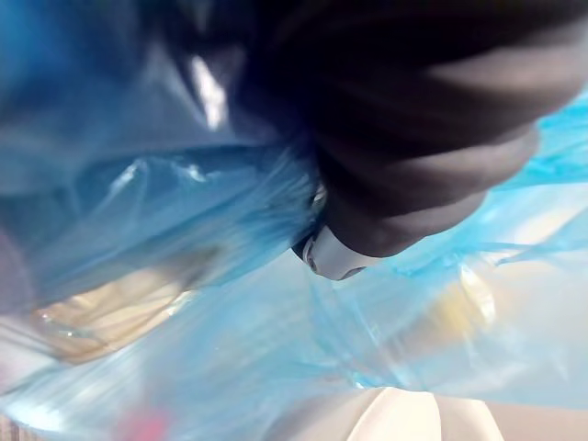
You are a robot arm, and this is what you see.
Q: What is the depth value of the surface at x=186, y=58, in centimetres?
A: Somewhere near 6.0cm.
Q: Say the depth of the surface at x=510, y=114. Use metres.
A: About 0.046m.
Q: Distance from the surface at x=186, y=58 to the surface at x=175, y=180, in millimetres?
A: Looks like 27mm.
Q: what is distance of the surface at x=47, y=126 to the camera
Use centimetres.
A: Roughly 5.6cm from the viewpoint.
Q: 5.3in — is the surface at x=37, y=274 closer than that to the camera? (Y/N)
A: Y
